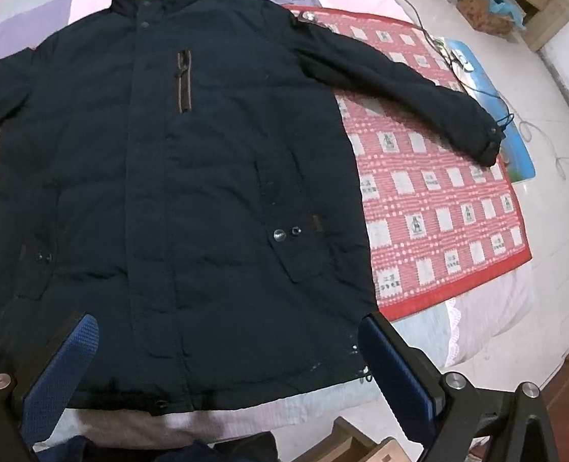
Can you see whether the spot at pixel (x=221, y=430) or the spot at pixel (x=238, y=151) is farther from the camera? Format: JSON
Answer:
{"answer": "spot at pixel (x=238, y=151)"}
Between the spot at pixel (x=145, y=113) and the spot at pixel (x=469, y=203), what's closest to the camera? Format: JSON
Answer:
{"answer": "spot at pixel (x=145, y=113)"}
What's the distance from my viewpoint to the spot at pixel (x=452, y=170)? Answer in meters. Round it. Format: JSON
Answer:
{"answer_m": 0.57}
